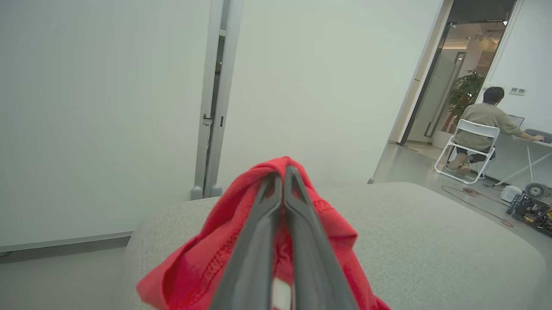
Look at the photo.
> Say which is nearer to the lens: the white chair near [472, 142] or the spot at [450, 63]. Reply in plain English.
The nearer to the camera, of the white chair near [472, 142] and the spot at [450, 63], is the white chair near [472, 142].
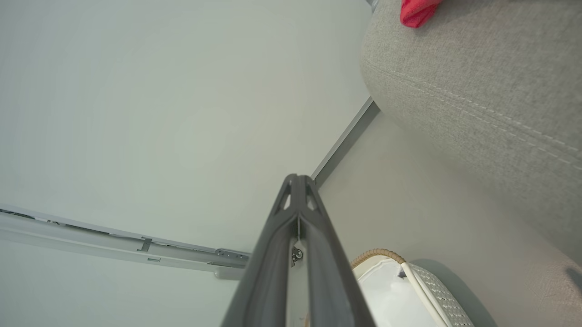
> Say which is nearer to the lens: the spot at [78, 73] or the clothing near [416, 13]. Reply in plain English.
The nearer to the camera, of the spot at [78, 73] and the clothing near [416, 13], is the clothing near [416, 13].
